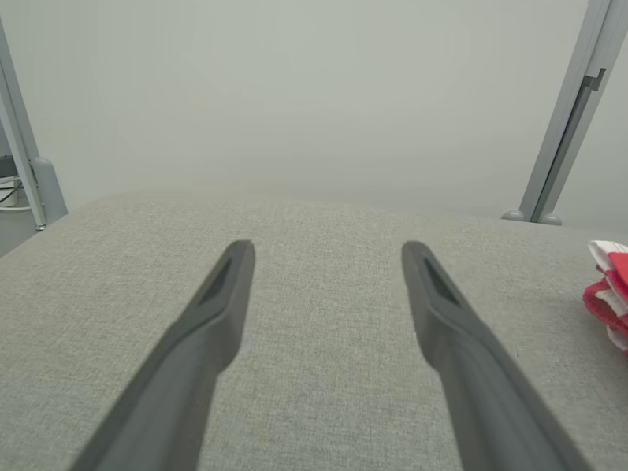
- Checking: how far is point (201, 256) from my camera right now? In m, please.
- I'd say 0.345 meters.
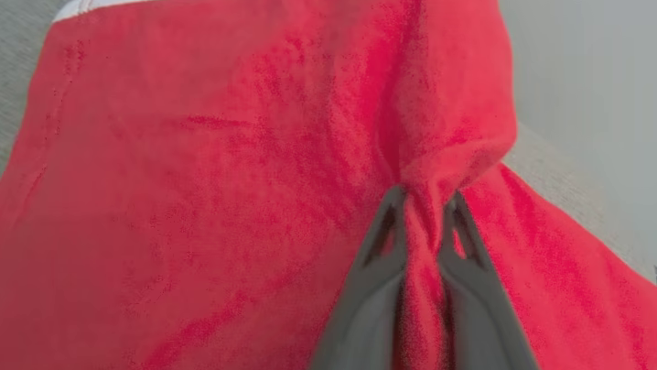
- Checking: how far is point (111, 212) from my camera right now? In m, please.
- I'd say 0.178 meters.
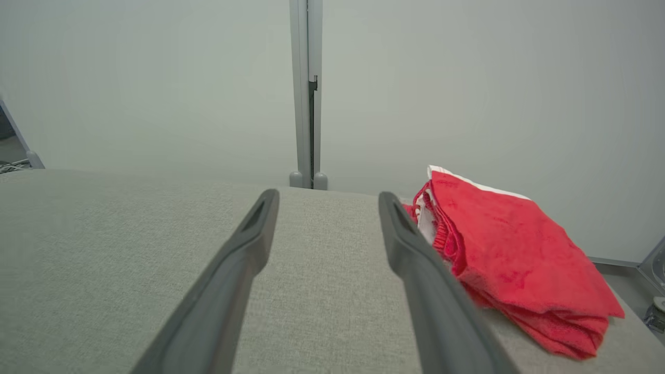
- Checking: how far is point (257, 41) from my camera right now? In m, please.
- I'd say 0.574 meters.
